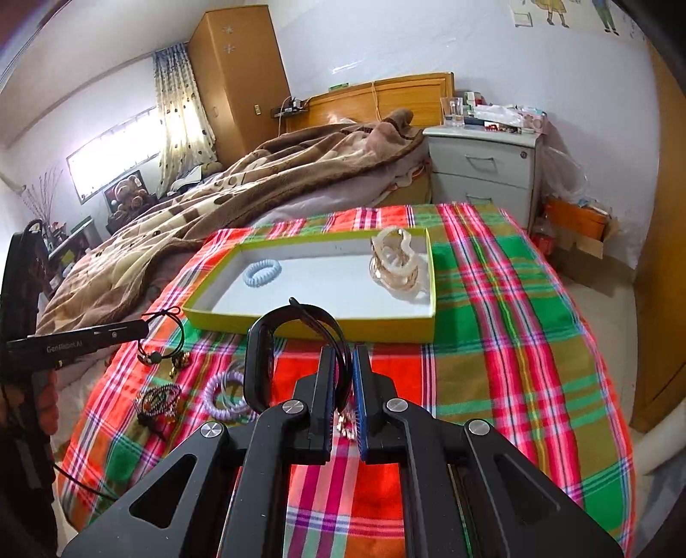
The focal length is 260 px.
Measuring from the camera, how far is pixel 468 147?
0.71m

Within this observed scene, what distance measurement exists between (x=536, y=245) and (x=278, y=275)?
96.1cm

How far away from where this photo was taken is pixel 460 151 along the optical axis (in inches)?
29.02

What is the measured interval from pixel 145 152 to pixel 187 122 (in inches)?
20.03

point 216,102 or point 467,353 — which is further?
point 216,102

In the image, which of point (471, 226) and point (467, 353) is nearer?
point (467, 353)

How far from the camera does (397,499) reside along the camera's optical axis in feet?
0.41

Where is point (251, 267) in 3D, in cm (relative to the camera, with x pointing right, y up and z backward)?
(-12.8, 3.0, -36.5)

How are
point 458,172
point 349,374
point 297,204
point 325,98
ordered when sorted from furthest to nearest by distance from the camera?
point 325,98
point 458,172
point 297,204
point 349,374

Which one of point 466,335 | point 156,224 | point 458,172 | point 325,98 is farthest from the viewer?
point 325,98

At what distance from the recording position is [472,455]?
5.4cm

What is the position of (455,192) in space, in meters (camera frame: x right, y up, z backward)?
(0.413, 0.346, -0.843)

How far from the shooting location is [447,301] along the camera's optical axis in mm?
247

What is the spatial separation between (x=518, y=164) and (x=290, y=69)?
2.01 meters

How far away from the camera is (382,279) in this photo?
275mm

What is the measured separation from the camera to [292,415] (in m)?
0.07

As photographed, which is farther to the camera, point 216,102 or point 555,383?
point 216,102

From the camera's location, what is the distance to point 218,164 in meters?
2.15

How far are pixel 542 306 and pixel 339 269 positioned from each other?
238 mm

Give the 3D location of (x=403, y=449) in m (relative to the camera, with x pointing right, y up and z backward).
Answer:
(0.018, -0.047, -0.065)

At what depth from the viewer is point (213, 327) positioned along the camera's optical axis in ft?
0.91

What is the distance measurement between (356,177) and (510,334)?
645mm

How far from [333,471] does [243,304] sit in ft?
0.74
